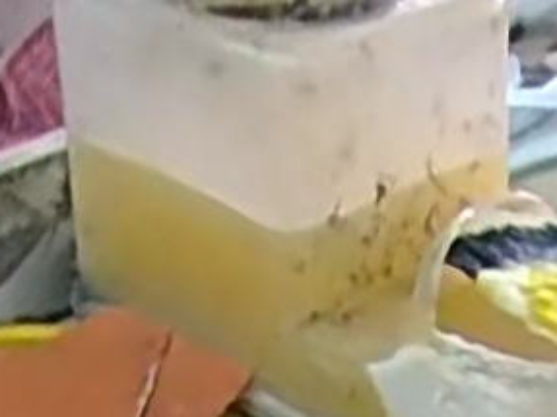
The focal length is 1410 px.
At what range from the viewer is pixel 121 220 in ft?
1.556

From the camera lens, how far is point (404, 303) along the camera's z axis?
0.422 metres

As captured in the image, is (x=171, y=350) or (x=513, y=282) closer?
(x=513, y=282)

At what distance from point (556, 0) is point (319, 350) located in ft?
1.595

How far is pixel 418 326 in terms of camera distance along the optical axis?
1.324 feet

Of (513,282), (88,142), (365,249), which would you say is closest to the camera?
(513,282)

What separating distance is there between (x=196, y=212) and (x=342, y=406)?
77 millimetres

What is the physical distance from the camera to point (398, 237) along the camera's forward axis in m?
0.437

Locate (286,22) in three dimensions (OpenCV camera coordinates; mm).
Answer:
(2, -56, 427)

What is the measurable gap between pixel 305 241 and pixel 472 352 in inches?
2.42

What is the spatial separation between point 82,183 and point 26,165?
2.61 inches

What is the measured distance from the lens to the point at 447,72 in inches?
17.38

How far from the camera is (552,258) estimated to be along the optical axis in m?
0.401

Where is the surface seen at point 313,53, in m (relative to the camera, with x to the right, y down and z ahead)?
(0.010, -0.045, 0.405)

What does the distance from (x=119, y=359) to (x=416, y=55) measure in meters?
0.140

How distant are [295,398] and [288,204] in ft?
0.197

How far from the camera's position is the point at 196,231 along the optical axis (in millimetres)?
442

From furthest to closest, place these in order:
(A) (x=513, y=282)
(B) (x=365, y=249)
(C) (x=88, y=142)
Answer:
(C) (x=88, y=142)
(B) (x=365, y=249)
(A) (x=513, y=282)

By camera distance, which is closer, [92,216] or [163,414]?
[163,414]

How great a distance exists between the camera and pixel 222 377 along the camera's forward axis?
0.440 meters

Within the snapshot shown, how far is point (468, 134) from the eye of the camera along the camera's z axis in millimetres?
452

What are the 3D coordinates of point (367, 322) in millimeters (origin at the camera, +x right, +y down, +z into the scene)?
(27, 34, 420)

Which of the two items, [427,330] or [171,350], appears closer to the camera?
[427,330]
